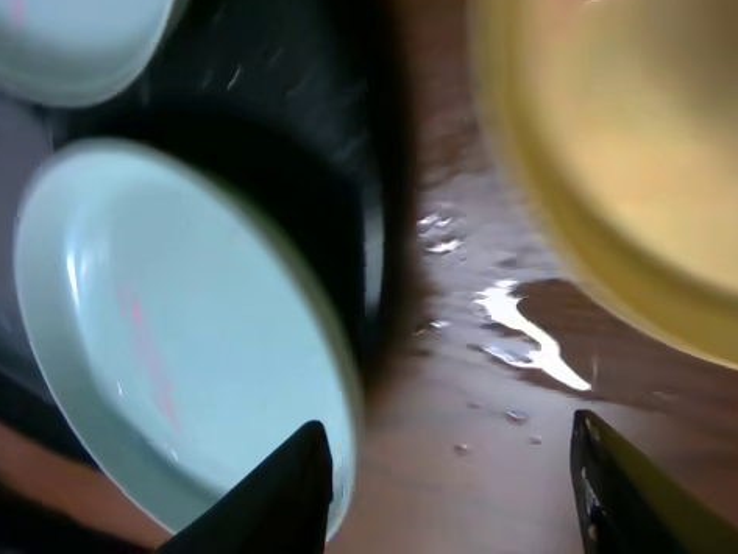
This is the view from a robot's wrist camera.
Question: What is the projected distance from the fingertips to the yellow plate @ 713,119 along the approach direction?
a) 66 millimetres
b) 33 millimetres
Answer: a) 66 millimetres

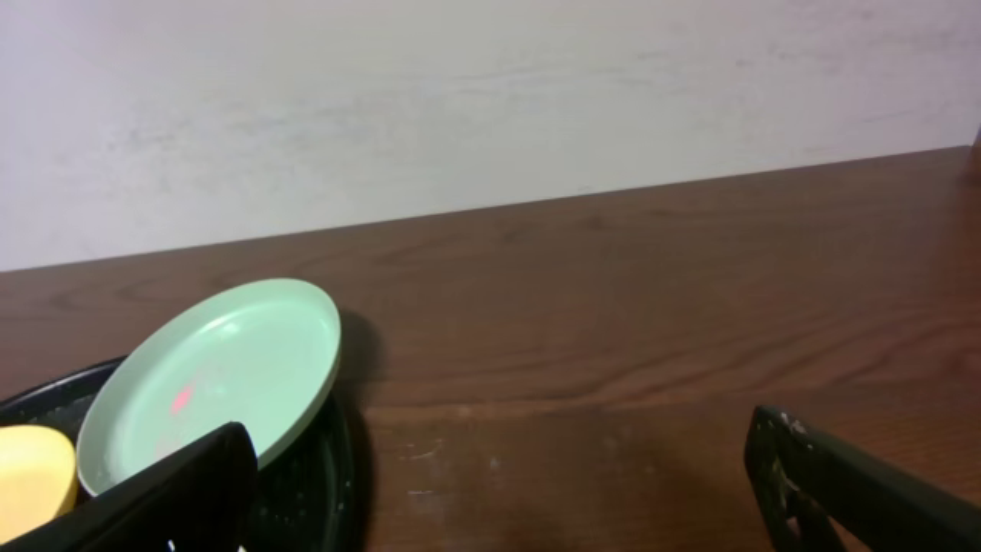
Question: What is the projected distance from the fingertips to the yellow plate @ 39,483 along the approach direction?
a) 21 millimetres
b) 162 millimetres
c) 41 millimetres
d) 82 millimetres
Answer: b) 162 millimetres

